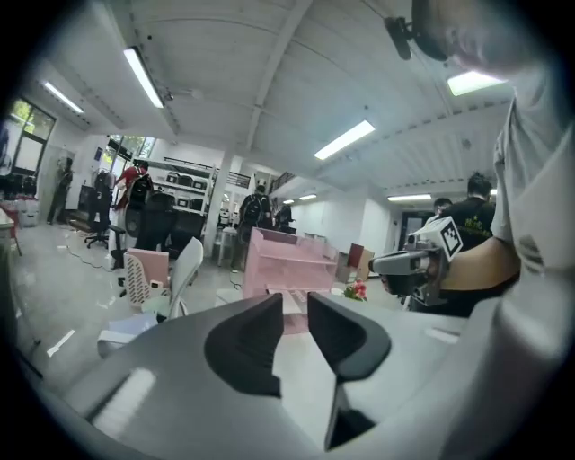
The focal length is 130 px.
Operator: In three-dimensional space, how far apart are the organizer at (283, 264) and pixel (337, 138) (feet)? Tell me briefly.
Robot: Estimated: 7 feet.
Operator: How far off is the organizer at (283, 264) from whoever took this picture (feet)? Tell me briefly.
Robot: 1 foot, roughly.
Operator: Need the camera-distance difference: pixel (337, 138) minus pixel (260, 266). Report lengths in feet. Tell me briefly.
Robot: Just about 5 feet.
Operator: How far is pixel (222, 170) away from pixel (245, 124) (feet)? Answer in a sentence.
Robot: I get 4 feet.
Operator: Need depth of pixel (222, 170) from the camera. Report lengths in feet. Answer in a sentence.
Robot: That's 10 feet.
Operator: Where along the depth axis is pixel (245, 124), counting from the camera (feet)? Tell me briefly.
Robot: Roughly 7 feet from the viewpoint.
Operator: Tell me how far into the scene pixel (223, 279) sits, measured from the camera. Report lengths in feet. Answer in a sentence.
Robot: It's roughly 7 feet from the lens.
Operator: Pixel (394, 179) closer than 20 feet to the lens?
Robot: Yes
